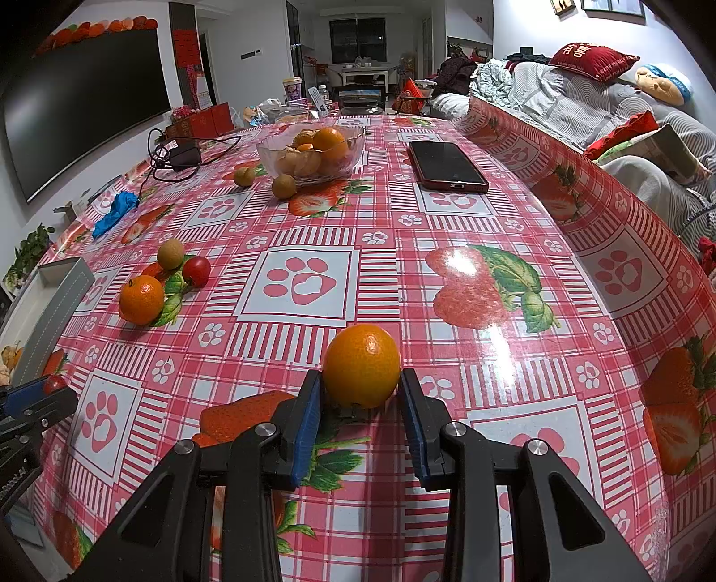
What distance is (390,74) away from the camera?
3999mm

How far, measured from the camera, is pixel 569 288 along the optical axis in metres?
0.161

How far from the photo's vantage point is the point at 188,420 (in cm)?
11.4

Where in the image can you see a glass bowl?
(309, 157)

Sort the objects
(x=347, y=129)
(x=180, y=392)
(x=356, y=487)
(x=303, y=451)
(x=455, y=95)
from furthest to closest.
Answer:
(x=455, y=95), (x=347, y=129), (x=180, y=392), (x=356, y=487), (x=303, y=451)

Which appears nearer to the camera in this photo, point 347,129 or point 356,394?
point 356,394

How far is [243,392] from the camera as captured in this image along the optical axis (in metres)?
0.125

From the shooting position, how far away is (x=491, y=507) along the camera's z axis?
0.045 m

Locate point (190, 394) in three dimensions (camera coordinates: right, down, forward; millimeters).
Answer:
(-93, 48, 124)

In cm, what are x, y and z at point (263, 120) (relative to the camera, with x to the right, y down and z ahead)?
(-36.2, -68.6, 80.4)

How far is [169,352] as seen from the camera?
143 mm

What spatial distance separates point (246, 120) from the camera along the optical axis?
0.866 meters

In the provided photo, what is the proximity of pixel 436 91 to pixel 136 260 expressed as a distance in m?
2.768

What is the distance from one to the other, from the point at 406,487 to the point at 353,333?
0.069 m

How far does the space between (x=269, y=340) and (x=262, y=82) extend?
4.874m

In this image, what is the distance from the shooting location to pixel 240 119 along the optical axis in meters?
2.582

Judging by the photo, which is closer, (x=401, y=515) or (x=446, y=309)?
(x=401, y=515)

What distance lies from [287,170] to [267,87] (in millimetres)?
4651
